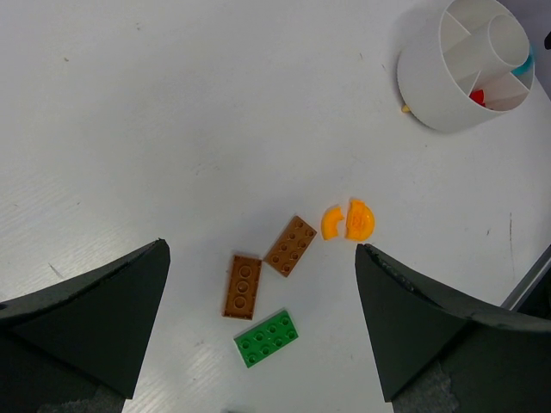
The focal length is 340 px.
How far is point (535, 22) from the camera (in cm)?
55.9
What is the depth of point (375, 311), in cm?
12.1
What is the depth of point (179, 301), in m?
0.341
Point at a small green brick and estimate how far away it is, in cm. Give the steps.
Pixel: (272, 335)
Opposite edges: (241, 353), (292, 323)
Size in pixels = sqrt((292 - 241)**2 + (353 - 323)**2) = 59 px
Real size ~ 6.3 cm
Distance = focal length * real size / size in pixels = 340 * 6.3 / 59 = 36.3 cm
